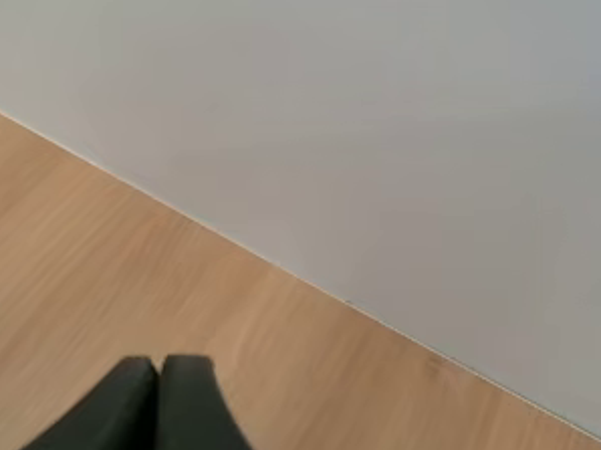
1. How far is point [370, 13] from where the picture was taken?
Approx. 38.7 centimeters
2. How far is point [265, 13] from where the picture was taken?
Approx. 42.1 centimeters
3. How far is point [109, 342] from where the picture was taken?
Approx. 53.1 centimeters
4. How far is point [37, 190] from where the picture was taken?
Approx. 60.2 centimeters
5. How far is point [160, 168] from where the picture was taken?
Approx. 58.1 centimeters
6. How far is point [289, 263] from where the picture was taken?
Approx. 57.9 centimeters
